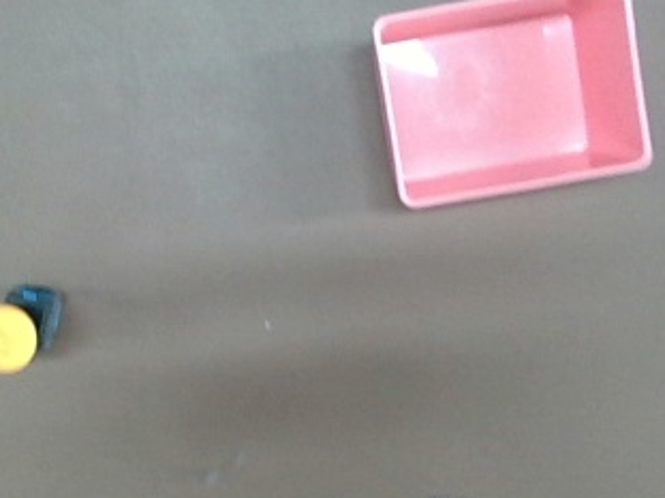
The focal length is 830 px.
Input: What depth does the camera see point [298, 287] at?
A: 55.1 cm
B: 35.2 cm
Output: A
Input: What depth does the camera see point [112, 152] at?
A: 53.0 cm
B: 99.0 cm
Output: A
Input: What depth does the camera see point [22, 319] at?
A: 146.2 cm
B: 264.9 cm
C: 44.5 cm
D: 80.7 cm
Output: C
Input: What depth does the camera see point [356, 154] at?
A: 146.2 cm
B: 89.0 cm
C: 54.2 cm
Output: C
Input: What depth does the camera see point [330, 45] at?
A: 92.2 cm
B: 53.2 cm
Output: B
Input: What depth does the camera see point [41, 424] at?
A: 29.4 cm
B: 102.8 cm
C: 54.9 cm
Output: C
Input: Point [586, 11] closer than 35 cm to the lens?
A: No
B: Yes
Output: A
